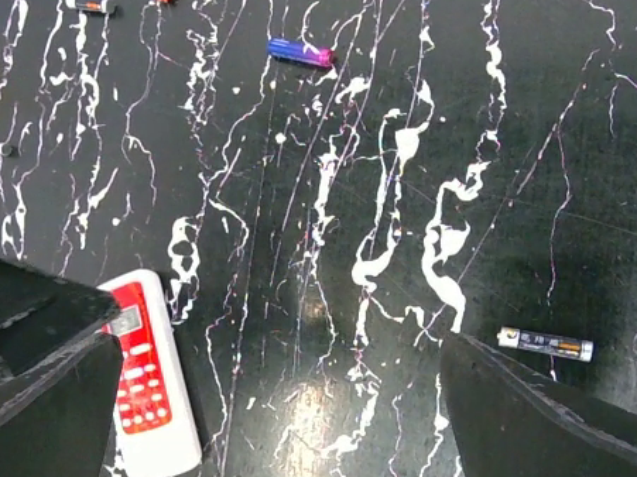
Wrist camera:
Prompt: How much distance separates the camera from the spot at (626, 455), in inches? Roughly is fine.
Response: around 3 inches

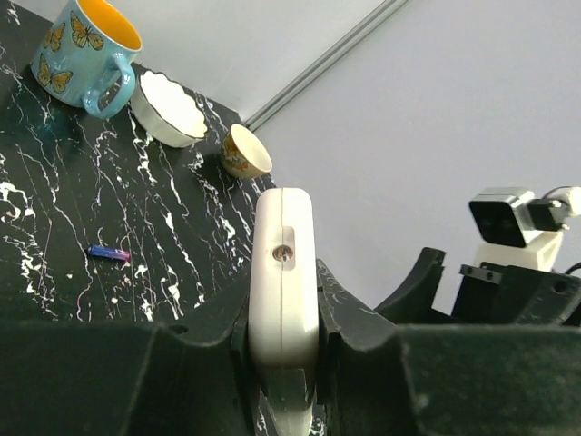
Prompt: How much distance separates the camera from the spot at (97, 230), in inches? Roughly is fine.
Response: around 15 inches

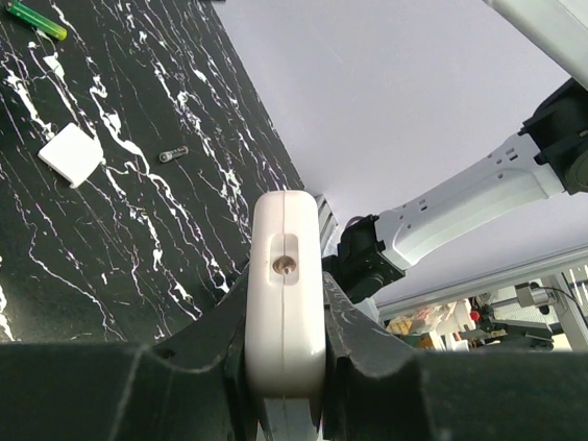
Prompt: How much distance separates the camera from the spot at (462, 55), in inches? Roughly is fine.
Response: around 27 inches

